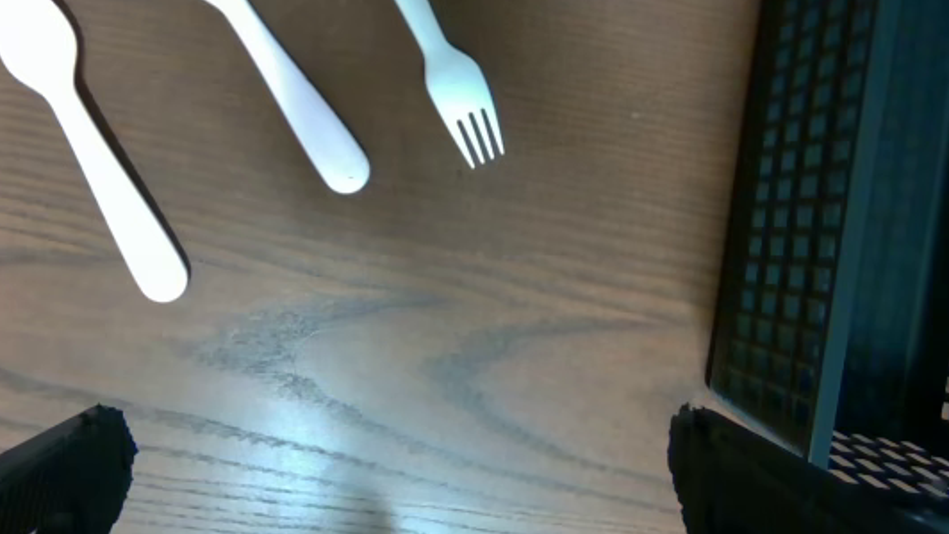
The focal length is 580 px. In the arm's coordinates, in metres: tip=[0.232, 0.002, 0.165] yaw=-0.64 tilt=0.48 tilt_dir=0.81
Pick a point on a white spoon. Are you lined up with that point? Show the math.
White spoon: pixel (31, 31)
Going straight down, the gripper lands at: (369, 314)
Gap right in the picture ≈ -0.155 m
Gap up in the picture ≈ 0.128 m
Picture right, in the arm's axes = (cos(yaw), sin(yaw)) = (cos(-0.64), sin(-0.64)) = (0.802, -0.597)
Picture up, in the arm's axes = (-sin(yaw), cos(yaw)) = (0.597, 0.802)
Move = gap right · picture right + gap up · picture up = -0.155 · (0.802, -0.597) + 0.128 · (0.597, 0.802) = (-0.048, 0.195) m
New position = tip + move = (0.232, 0.002) + (-0.048, 0.195) = (0.184, 0.197) m
Length of the move = √((-0.048)² + 0.195²) = 0.201 m
Lined up (within 0.02 m)? 0.201 ≥ 0.02, so no
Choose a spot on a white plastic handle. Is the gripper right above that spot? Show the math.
White plastic handle: pixel (159, 270)
Going straight down, the gripper lands at: (369, 314)
Gap right in the picture ≈ -0.096 m
Gap up in the picture ≈ 0.020 m
Picture right, in the arm's axes = (cos(yaw), sin(yaw)) = (cos(-0.64), sin(-0.64)) = (0.802, -0.597)
Picture up, in the arm's axes = (-sin(yaw), cos(yaw)) = (0.597, 0.802)
Move = gap right · picture right + gap up · picture up = -0.096 · (0.802, -0.597) + 0.020 · (0.597, 0.802) = (-0.065, 0.073) m
New position = tip + move = (0.232, 0.002) + (-0.065, 0.073) = (0.167, 0.075) m
Length of the move = √((-0.065)² + 0.073²) = 0.098 m
Lined up (within 0.02 m)? 0.098 ≥ 0.02, so no
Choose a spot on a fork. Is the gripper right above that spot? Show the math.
Fork: pixel (455, 81)
Going straight down, the gripper lands at: (369, 314)
Gap right in the picture ≈ 0.039 m
Gap up in the picture ≈ 0.107 m
Picture right, in the arm's axes = (cos(yaw), sin(yaw)) = (cos(-0.64), sin(-0.64)) = (0.802, -0.597)
Picture up, in the arm's axes = (-sin(yaw), cos(yaw)) = (0.597, 0.802)
Move = gap right · picture right + gap up · picture up = 0.039 · (0.802, -0.597) + 0.107 · (0.597, 0.802) = (0.095, 0.063) m
New position = tip + move = (0.232, 0.002) + (0.095, 0.063) = (0.327, 0.065) m
Length of the move = √(0.095² + 0.063²) = 0.114 m
Lined up (within 0.02 m)? 0.114 ≥ 0.02, so no
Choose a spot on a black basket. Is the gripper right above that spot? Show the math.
Black basket: pixel (837, 342)
Going straight down, the gripper lands at: (369, 314)
Gap right in the picture ≈ 0.161 m
Gap up in the picture ≈ 0.000 m
Picture right, in the arm's axes = (cos(yaw), sin(yaw)) = (cos(-0.64), sin(-0.64)) = (0.802, -0.597)
Picture up, in the arm's axes = (-sin(yaw), cos(yaw)) = (0.597, 0.802)
Move = gap right · picture right + gap up · picture up = 0.161 · (0.802, -0.597) + 0.000 · (0.597, 0.802) = (0.129, -0.096) m
New position = tip + move = (0.232, 0.002) + (0.129, -0.096) = (0.361, -0.094) m
Length of the move = √(0.129² + (-0.096)²) = 0.161 m
Lined up (within 0.02 m)? 0.161 ≥ 0.02, so no
